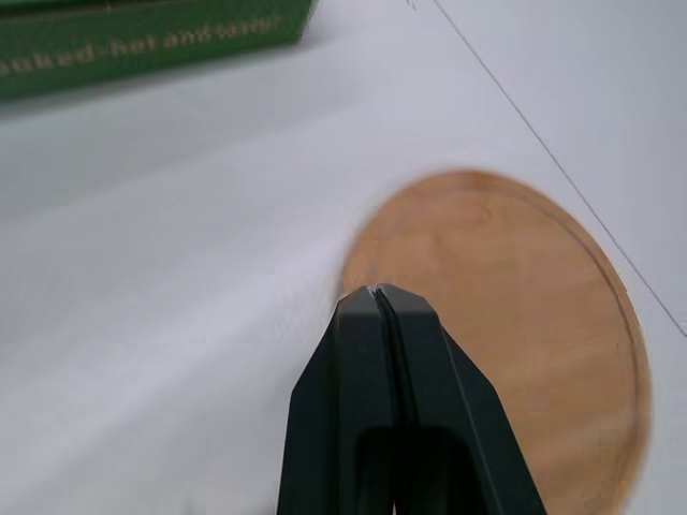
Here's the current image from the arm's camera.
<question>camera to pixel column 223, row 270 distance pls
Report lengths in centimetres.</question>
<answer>About 17.6 cm.</answer>
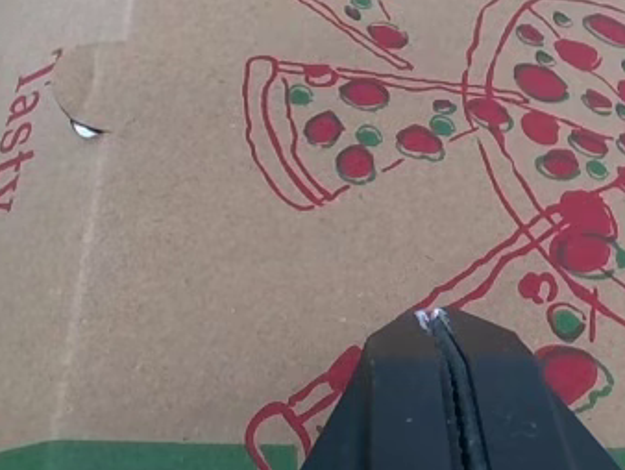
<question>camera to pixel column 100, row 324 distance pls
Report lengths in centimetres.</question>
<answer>About 10.1 cm.</answer>
